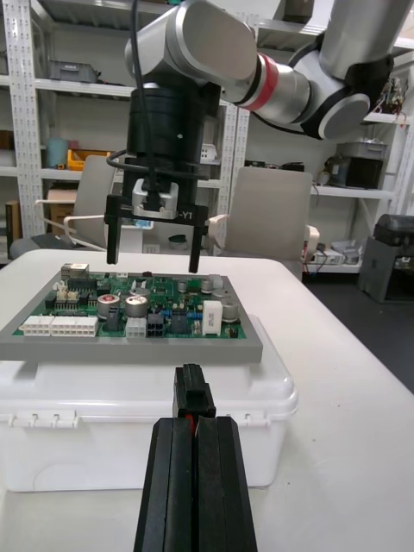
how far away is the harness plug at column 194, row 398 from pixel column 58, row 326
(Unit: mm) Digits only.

160

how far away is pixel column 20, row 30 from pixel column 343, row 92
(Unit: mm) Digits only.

2421

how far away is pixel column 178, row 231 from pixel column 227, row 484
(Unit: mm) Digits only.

2739

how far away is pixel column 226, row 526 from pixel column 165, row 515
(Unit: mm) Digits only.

14

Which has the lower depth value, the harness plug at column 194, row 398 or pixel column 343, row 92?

harness plug at column 194, row 398

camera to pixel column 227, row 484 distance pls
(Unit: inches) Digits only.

3.3

